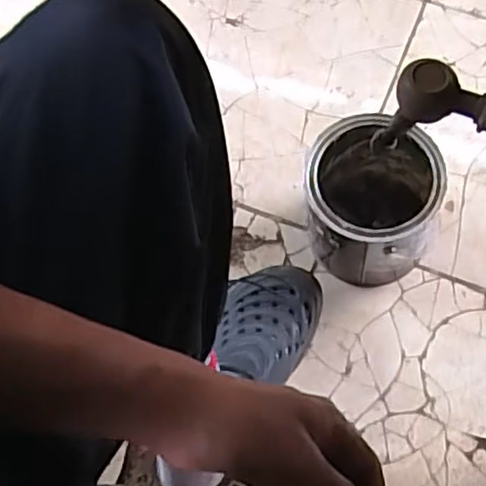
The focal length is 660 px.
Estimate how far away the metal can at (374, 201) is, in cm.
77.2
